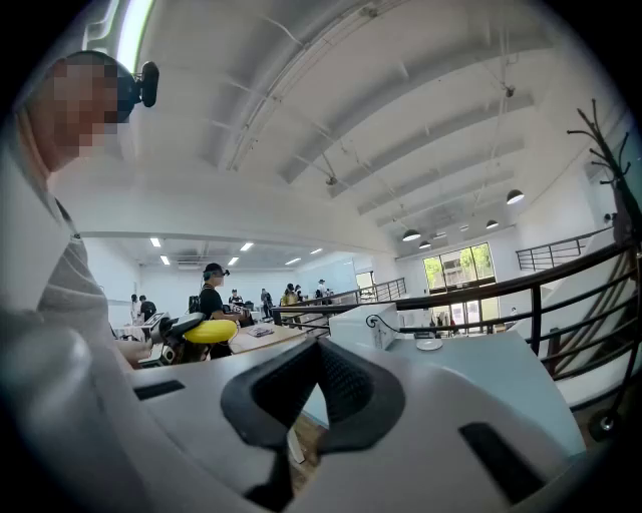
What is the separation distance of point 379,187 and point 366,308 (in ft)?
13.38

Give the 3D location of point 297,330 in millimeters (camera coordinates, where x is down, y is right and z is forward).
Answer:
(868, -292, 1756)

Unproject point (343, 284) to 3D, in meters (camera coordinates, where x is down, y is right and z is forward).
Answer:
(0.922, 0.846, 5.644)

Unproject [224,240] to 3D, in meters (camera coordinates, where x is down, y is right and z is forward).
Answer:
(-0.297, -1.528, 2.147)

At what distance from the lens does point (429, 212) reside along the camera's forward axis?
5.27 m

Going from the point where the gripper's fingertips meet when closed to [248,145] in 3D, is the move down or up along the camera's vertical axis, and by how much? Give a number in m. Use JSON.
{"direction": "up", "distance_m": 1.717}

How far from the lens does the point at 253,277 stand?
6.24 m

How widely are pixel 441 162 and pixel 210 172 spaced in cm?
516.0

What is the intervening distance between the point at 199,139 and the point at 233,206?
117.9 centimetres

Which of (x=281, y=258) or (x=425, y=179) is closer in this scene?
(x=425, y=179)

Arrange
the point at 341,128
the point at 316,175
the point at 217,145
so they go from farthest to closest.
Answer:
the point at 316,175 > the point at 341,128 > the point at 217,145

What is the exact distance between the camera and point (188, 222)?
5.406 ft

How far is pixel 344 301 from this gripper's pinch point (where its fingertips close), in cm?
522.0

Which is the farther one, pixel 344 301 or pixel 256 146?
pixel 344 301

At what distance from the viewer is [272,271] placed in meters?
6.53

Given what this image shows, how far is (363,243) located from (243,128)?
4264 millimetres

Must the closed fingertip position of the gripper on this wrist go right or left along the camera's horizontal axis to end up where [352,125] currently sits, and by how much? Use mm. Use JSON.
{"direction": "right", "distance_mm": 495}

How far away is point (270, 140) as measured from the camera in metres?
2.05

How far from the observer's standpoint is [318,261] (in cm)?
612.3

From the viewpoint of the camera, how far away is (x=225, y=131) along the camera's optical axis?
1.55 metres

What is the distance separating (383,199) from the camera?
174.71 inches

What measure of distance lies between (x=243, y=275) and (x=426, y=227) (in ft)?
27.67

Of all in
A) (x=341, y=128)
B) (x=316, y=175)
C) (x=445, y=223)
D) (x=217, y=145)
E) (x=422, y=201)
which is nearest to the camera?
(x=217, y=145)

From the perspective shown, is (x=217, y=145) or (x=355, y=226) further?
(x=355, y=226)

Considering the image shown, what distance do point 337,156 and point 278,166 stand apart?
1210mm

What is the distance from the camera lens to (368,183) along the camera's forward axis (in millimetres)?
3776

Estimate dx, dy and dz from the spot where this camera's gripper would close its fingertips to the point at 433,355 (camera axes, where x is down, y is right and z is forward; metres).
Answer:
(0.441, 0.589, 0.492)
